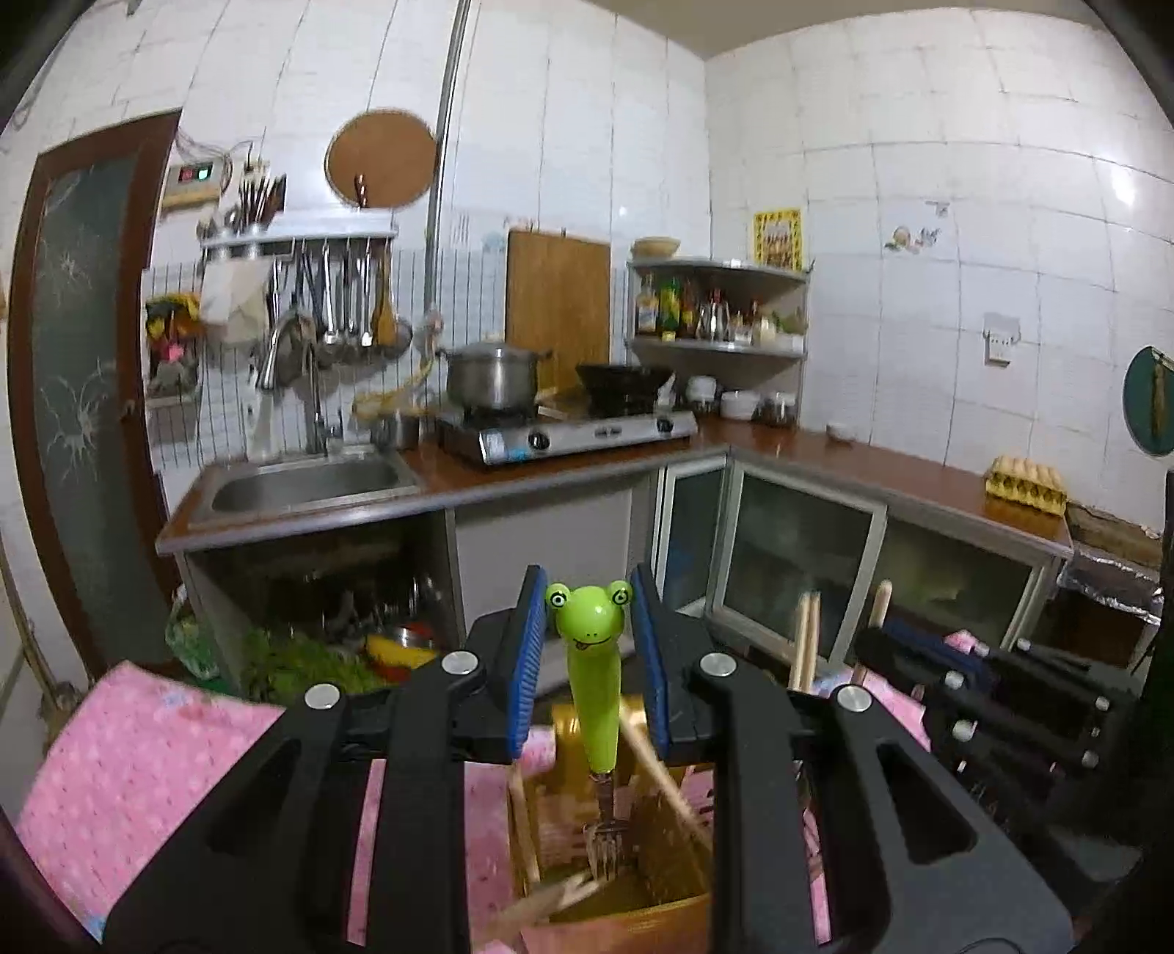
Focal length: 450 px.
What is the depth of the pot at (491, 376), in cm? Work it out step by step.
Real span ≈ 17.5 cm
Edge pixels: (493, 342), (493, 411)
Span in pixels = 411 − 342 = 69 px
Depth = focal length × real span ÷ span in pixels = 450 × 17.5 ÷ 69 = 114.1 cm
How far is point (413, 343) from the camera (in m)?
1.289
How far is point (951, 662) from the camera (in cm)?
10.7
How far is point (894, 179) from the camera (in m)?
1.152
